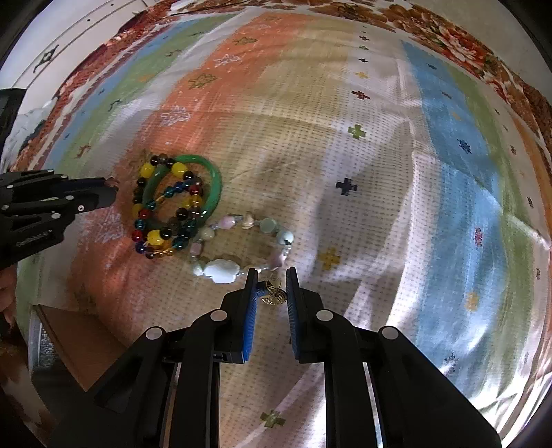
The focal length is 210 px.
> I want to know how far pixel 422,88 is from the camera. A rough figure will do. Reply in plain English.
Roughly 8 in.
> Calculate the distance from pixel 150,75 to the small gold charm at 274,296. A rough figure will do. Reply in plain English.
Around 15 in.
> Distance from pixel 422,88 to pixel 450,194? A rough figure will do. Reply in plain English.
It's about 7 in.
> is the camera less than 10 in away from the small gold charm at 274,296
Yes.
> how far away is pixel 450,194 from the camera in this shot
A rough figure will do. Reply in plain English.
It's about 5 in away.
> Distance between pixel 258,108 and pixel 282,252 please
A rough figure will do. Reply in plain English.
approx 6 in
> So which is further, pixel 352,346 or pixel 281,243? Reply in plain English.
Probably pixel 281,243.
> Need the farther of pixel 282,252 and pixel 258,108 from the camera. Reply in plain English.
Pixel 258,108, by depth.
